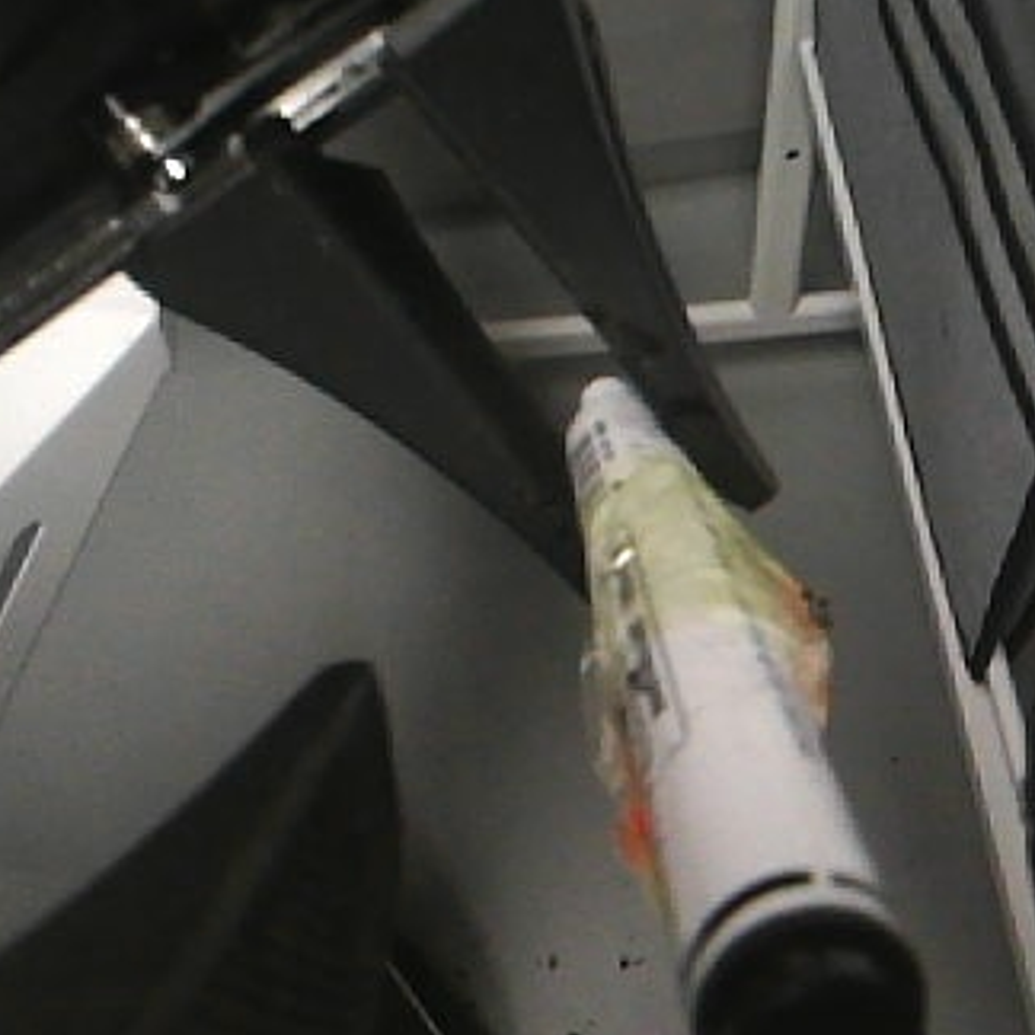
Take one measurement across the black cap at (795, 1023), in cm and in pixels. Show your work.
True size ≈ 1.2 cm
Opposite edges: (694, 1023), (924, 1023)
Size in pixels = 924 - 694 = 230 px
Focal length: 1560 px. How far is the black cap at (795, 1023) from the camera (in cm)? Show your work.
Depth = focal length × true size / size in pixels = 1560 × 1.2 / 230 = 8.1 cm
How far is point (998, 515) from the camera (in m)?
0.616
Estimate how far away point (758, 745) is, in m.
0.101
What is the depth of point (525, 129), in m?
0.176
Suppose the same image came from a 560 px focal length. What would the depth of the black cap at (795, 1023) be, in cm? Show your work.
Depth = focal length × true size / size in pixels = 560 × 1.2 / 230 = 2.9 cm
